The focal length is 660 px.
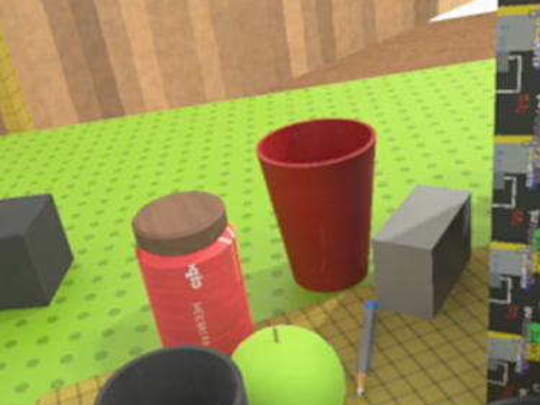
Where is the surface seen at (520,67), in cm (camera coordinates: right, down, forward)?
(10.3, -5.6, 28.3)

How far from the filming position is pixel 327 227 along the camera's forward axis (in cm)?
46.7

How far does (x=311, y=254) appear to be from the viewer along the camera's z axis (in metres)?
0.483

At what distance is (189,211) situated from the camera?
387 millimetres

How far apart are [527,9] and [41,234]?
408 millimetres

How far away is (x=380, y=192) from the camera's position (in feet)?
2.079

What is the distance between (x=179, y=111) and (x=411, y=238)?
56.3 cm

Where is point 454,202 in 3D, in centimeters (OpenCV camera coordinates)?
(13.1, 0.0, 47.8)

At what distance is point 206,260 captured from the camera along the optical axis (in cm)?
37.4

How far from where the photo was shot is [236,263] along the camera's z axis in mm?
397

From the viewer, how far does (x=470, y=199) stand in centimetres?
48.9

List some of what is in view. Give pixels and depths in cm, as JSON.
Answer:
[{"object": "pencil", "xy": [366, 345], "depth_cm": 43.0}, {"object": "block", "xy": [422, 251], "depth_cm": 43.3}, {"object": "jar", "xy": [192, 271], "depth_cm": 37.3}]

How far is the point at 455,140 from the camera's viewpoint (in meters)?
0.712
